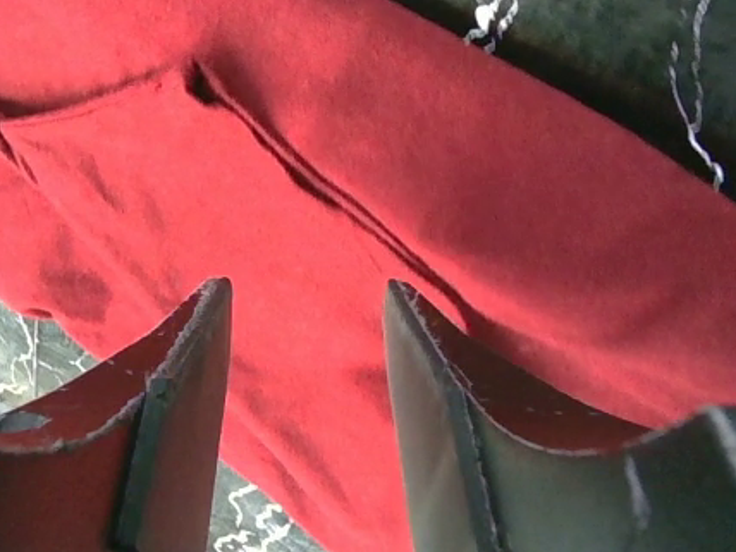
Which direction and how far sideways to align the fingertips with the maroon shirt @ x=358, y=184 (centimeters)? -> Best guess: 1.3 cm to the right.
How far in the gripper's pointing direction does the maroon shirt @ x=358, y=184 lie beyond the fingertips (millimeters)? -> The maroon shirt @ x=358, y=184: 25 mm.
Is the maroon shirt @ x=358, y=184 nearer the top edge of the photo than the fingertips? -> Yes.
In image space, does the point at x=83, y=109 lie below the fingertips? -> No.
